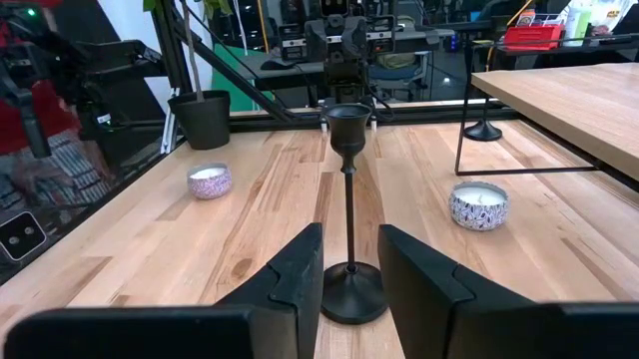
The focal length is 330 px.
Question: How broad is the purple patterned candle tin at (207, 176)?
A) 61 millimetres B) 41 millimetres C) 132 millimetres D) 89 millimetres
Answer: A)

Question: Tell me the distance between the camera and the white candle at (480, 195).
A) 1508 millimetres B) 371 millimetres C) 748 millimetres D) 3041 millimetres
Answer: B)

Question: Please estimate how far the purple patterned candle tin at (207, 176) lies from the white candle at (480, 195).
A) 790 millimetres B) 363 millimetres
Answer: B)

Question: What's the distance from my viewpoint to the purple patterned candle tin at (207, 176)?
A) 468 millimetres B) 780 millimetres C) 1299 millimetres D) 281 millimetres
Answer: A)

